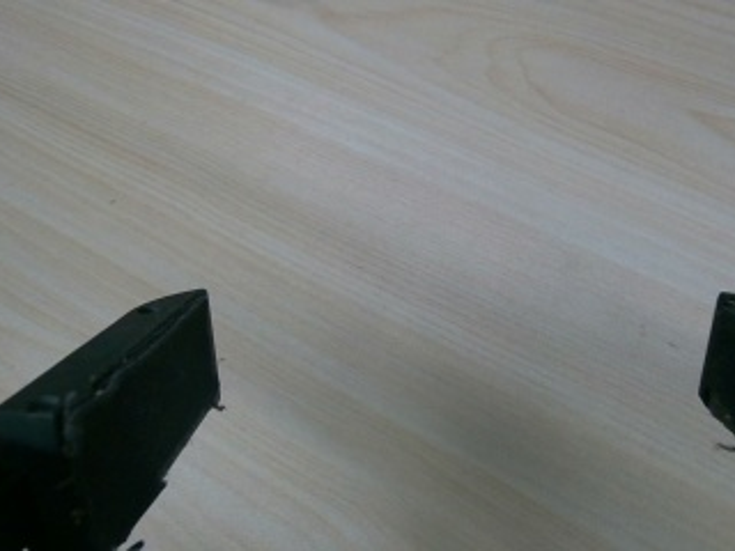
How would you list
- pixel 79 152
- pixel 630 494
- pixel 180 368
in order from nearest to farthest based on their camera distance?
pixel 180 368 → pixel 630 494 → pixel 79 152

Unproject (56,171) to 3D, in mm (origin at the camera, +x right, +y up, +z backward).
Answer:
(-130, 44, -220)

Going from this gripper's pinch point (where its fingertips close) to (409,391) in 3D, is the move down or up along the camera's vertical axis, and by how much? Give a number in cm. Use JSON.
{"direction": "down", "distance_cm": 3.2}

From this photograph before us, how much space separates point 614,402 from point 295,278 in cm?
11.5

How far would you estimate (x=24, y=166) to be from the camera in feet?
0.738

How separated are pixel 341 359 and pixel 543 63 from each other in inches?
5.55

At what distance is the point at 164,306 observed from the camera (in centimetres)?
8.4

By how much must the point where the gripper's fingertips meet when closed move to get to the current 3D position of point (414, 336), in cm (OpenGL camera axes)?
(-0.3, -1.4, -5.7)

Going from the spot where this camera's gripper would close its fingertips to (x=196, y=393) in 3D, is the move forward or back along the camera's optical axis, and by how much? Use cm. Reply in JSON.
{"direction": "back", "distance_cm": 2.6}

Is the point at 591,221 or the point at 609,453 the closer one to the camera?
the point at 609,453

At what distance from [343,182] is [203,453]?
0.107 meters

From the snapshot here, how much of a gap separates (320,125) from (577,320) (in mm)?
124

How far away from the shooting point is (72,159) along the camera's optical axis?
22.1 centimetres

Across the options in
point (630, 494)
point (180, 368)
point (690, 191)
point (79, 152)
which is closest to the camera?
point (180, 368)

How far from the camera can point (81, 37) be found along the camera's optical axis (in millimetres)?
245

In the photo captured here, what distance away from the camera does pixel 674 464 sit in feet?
0.463

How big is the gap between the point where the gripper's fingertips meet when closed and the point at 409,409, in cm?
6.2

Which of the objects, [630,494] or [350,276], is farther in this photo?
[350,276]

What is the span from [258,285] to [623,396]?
129mm

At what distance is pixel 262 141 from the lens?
206 mm

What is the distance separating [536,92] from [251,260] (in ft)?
0.418

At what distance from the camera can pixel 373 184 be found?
19.0cm

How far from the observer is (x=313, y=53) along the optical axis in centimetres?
21.6

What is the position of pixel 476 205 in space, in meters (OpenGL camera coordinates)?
(0.040, 0.026, -0.180)

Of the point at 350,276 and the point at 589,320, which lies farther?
the point at 350,276

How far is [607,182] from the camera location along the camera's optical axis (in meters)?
0.173

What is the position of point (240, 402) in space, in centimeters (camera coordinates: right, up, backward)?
(-4.2, -4.3, -17.2)
